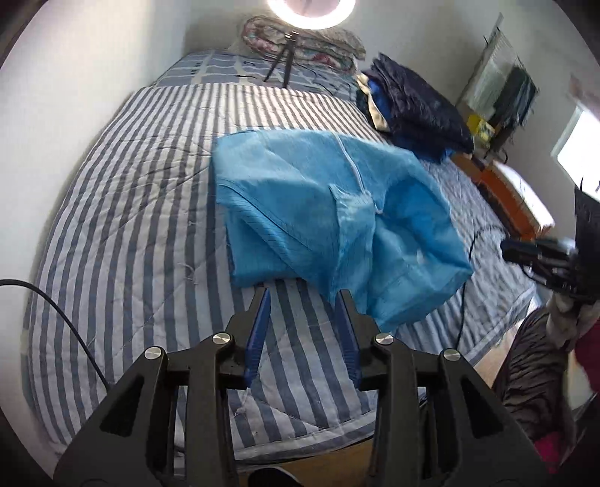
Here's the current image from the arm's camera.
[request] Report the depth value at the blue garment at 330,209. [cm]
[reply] 22.6 centimeters
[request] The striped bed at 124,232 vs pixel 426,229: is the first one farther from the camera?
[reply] no
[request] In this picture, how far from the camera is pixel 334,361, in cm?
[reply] 18.5 centimeters
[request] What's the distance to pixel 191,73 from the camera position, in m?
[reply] 0.607 meters
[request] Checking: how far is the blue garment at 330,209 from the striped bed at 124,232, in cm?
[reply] 22.1 centimeters
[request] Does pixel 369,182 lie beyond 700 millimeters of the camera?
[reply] no
